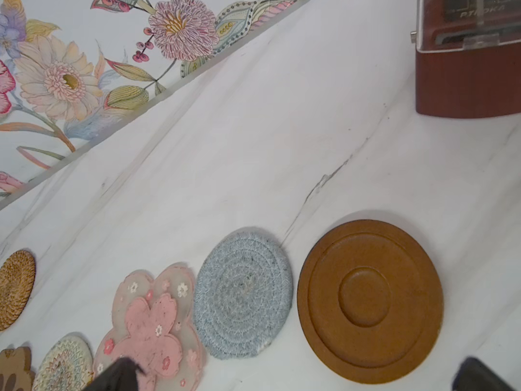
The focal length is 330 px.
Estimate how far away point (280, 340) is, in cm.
27.0
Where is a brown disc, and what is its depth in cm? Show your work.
Position in the image: (371, 296)
Opposite edges: (300, 319), (440, 284)
Size in the image = √((440 - 300)² + (319 - 284)²) = 144 px
Real size ≈ 10.7 cm
Depth = focal length · real size / size in the image = 330 · 10.7 / 144 = 24.5 cm
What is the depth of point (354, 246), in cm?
25.7
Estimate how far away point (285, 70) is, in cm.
36.9
